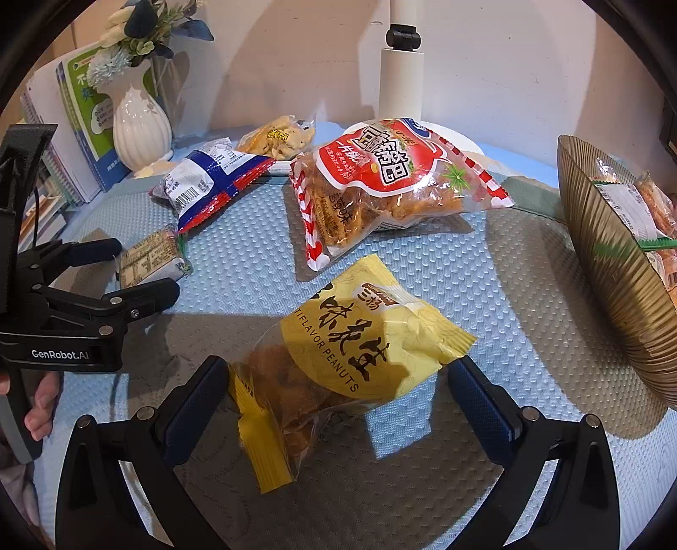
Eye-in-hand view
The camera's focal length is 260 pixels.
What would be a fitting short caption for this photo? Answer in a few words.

Gripper reaching for packaged snacks

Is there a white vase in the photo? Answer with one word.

Yes

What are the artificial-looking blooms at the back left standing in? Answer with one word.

Vase

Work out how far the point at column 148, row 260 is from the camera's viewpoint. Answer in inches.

5.4

